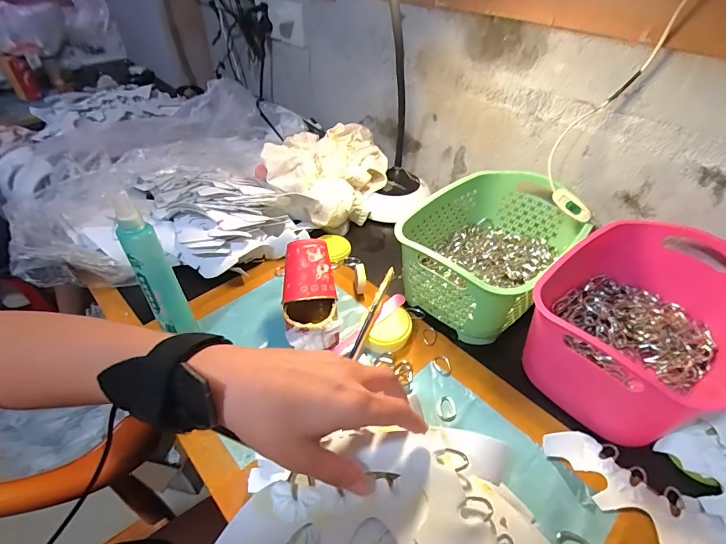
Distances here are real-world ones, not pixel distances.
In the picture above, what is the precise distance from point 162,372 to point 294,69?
0.909 metres

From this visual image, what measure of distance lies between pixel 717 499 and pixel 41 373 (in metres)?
0.590

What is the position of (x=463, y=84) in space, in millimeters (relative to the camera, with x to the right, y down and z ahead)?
(162, -302, 636)

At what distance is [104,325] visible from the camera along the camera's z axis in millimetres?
285

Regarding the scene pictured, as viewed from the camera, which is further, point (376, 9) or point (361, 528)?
point (376, 9)

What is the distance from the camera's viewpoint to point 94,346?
0.275 meters

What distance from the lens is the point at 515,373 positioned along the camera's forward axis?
492mm

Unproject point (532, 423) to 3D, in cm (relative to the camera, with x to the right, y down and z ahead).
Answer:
(19.3, 17.3, 45.1)

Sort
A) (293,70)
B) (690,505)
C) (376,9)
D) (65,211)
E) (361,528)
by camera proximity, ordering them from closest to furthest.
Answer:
(361,528) → (690,505) → (65,211) → (376,9) → (293,70)

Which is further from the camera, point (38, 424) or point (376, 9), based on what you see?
point (38, 424)

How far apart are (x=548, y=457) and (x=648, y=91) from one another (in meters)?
0.436

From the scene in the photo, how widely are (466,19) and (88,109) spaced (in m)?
0.753

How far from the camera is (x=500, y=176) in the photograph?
64.5 cm

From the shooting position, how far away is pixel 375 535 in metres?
0.265

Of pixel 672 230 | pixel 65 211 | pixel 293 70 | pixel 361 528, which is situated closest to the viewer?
pixel 361 528

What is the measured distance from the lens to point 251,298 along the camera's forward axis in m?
0.589

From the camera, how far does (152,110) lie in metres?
0.895

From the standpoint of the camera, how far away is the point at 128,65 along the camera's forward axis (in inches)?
48.71

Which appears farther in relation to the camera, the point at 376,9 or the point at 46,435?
the point at 46,435

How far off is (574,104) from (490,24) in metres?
0.160

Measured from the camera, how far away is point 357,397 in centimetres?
25.7

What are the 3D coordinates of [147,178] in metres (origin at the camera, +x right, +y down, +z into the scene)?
(-0.356, -0.156, 0.654)

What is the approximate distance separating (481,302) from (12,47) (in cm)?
133.6
